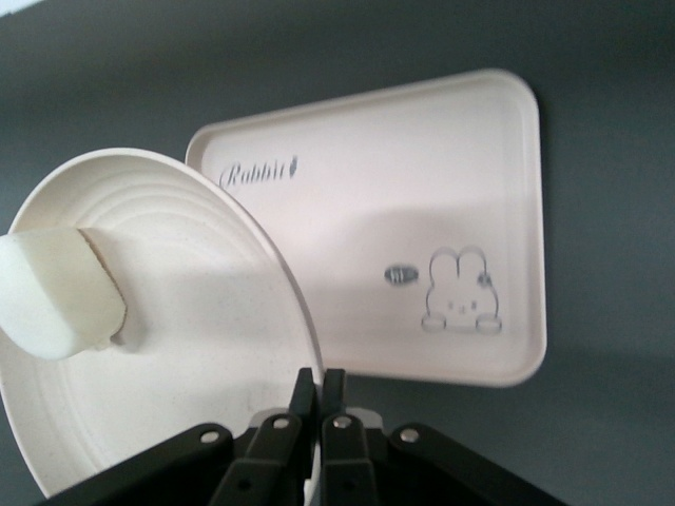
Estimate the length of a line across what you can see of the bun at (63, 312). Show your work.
Real span: about 6.3 cm
Edge pixels: (63, 228), (63, 358)
Span in the image = 358 - 228 = 130 px
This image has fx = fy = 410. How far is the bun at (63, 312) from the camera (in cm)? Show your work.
Distance = focal length * real span / span in the image = 410 * 6.3 / 130 = 19.9 cm
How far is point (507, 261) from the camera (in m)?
0.289
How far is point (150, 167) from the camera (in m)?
0.179
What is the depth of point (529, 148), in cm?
27.9
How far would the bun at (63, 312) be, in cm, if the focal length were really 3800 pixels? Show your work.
Distance = focal length * real span / span in the image = 3800 * 6.3 / 130 = 184.2 cm
